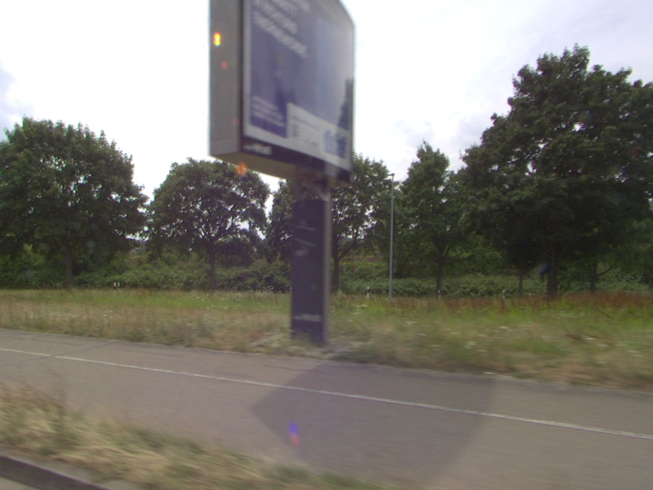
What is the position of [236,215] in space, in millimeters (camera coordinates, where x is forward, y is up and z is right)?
(37762, 2131, -6837)

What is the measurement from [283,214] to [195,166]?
919 cm

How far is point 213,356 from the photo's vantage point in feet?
23.7

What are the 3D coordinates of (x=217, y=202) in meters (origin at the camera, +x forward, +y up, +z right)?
(39.95, 3.27, -8.77)

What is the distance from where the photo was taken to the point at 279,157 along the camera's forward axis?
22.2 ft

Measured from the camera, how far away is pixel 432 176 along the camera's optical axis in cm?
5107

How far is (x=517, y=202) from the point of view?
94.8ft

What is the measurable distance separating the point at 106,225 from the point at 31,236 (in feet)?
17.4

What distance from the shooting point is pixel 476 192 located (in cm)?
3242

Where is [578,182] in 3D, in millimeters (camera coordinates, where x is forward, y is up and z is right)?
(28241, 3042, 12813)

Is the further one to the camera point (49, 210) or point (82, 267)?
point (82, 267)

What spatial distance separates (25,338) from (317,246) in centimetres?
567

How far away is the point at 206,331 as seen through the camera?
8.40 metres

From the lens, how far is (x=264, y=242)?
42813mm

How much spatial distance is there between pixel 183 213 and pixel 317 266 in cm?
3259

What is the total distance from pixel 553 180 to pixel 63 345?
26.6 meters

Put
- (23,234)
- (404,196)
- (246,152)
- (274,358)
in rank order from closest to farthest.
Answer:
(246,152) → (274,358) → (23,234) → (404,196)

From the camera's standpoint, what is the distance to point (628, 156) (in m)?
28.5

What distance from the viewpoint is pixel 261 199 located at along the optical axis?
3938 cm

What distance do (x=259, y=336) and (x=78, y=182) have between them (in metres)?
29.6

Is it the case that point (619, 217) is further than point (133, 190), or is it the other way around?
point (133, 190)

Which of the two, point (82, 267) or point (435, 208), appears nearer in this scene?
point (435, 208)

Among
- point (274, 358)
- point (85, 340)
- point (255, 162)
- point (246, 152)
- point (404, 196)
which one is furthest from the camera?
point (404, 196)
